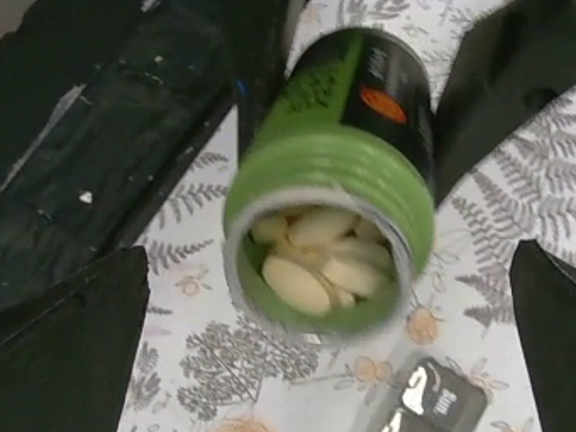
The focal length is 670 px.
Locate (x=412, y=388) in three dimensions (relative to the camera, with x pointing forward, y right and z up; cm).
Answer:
(33.8, 6.3, -8.7)

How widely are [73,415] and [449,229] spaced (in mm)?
290

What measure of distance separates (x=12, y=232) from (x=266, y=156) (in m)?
0.26

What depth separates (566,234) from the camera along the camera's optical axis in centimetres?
37.5

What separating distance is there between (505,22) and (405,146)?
0.05 m

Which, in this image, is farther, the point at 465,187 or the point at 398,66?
the point at 465,187

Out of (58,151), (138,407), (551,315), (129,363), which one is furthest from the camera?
(58,151)

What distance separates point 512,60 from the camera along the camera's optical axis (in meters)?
0.15

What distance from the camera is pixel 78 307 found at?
0.12 metres

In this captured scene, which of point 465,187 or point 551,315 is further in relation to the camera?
point 465,187

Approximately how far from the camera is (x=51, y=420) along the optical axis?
0.10 meters

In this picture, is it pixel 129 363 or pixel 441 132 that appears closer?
pixel 129 363

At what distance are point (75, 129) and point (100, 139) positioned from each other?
1.5cm

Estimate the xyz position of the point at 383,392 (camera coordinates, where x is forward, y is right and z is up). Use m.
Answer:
(0.354, 0.051, -0.093)

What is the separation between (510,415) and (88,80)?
0.30 m

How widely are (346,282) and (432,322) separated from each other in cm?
23.3

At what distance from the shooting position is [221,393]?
351mm

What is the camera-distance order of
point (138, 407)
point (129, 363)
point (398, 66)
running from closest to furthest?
point (129, 363) → point (398, 66) → point (138, 407)

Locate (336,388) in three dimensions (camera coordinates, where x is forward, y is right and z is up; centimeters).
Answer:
(35.3, 2.6, -9.0)

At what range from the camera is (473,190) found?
379 mm

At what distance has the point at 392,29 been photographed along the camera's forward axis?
0.40 meters

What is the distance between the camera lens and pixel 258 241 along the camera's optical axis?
146 millimetres

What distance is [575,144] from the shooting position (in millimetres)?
387
